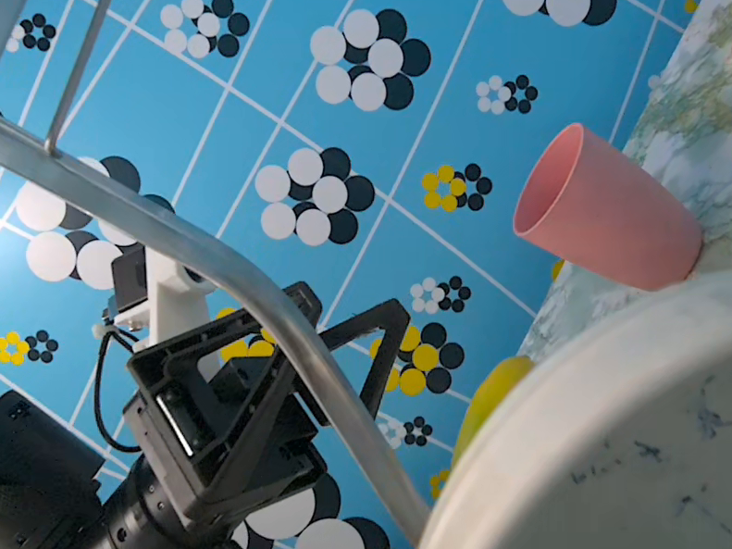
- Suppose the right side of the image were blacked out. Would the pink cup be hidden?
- Yes
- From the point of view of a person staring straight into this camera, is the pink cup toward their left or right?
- Left
